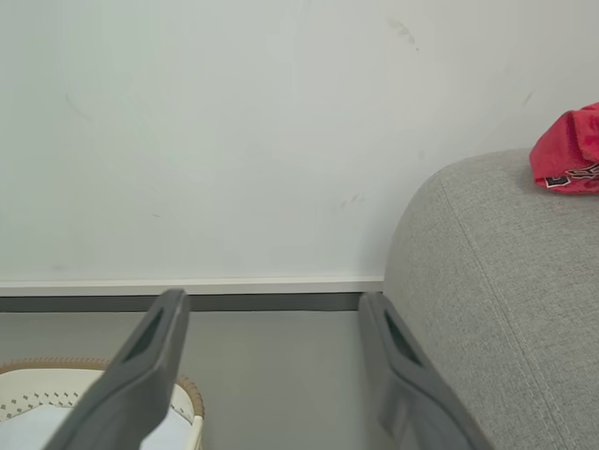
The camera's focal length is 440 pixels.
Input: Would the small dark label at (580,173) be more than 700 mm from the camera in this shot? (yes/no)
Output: no
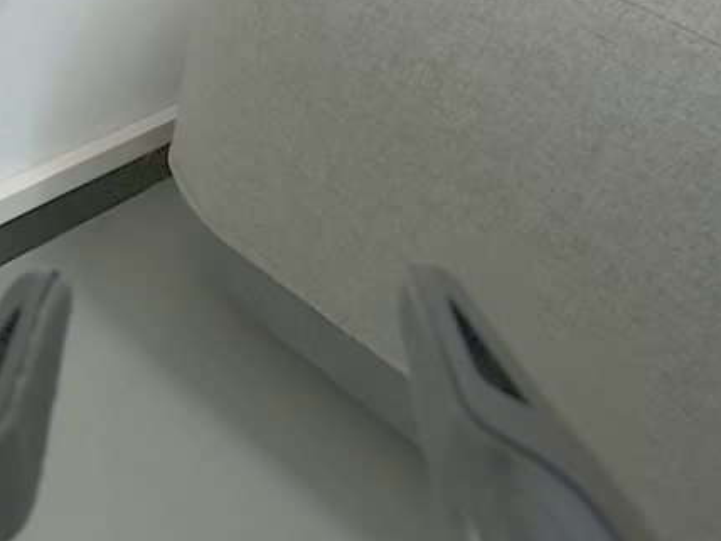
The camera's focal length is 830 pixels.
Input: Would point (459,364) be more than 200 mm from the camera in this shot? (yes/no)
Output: no
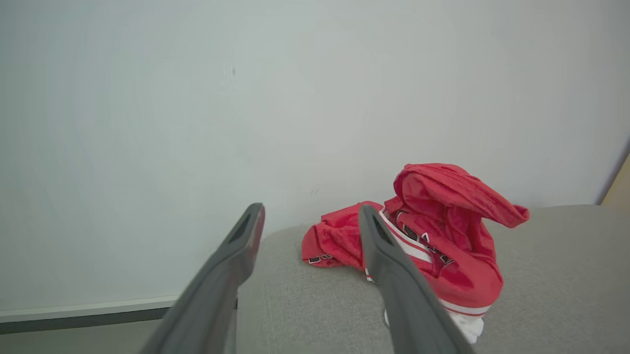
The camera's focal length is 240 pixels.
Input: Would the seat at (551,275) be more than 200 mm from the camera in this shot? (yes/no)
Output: yes
